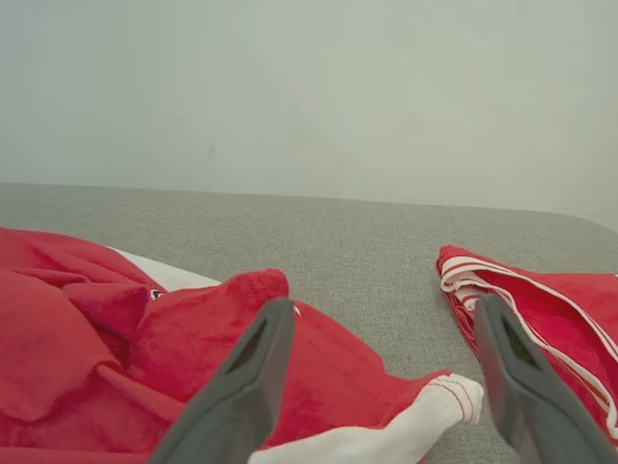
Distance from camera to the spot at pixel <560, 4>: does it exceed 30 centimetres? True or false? true
